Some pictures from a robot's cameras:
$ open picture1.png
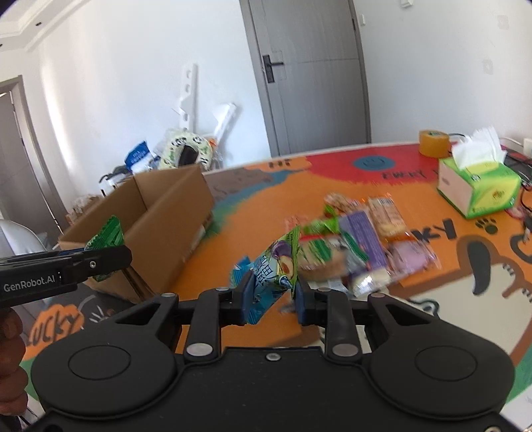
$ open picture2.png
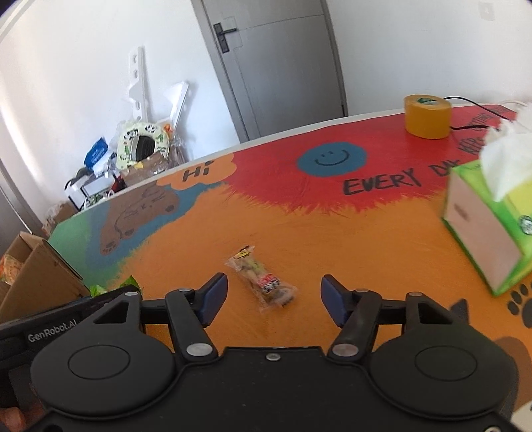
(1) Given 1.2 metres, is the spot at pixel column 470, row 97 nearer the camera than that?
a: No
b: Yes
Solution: b
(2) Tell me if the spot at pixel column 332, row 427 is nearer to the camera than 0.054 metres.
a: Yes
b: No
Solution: a
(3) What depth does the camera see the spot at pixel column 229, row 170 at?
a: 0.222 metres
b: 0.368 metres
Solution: b
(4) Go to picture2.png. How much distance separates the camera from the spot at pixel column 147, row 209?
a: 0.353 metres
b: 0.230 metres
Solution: a
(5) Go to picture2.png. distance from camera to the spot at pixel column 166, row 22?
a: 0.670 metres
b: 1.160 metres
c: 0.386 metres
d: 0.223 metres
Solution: b
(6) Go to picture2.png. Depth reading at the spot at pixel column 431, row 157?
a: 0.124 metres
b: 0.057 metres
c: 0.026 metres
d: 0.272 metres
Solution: d
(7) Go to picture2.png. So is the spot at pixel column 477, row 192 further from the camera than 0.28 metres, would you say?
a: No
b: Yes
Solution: a
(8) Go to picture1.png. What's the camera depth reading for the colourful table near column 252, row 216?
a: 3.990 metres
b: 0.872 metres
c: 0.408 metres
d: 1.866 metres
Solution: c
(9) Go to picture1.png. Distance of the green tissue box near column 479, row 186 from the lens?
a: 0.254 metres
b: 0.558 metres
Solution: a
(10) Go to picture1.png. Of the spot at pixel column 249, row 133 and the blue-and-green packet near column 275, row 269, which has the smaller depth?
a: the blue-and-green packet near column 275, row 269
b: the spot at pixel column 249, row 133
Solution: a
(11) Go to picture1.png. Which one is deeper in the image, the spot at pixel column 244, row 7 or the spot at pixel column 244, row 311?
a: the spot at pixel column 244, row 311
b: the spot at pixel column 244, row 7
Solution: b
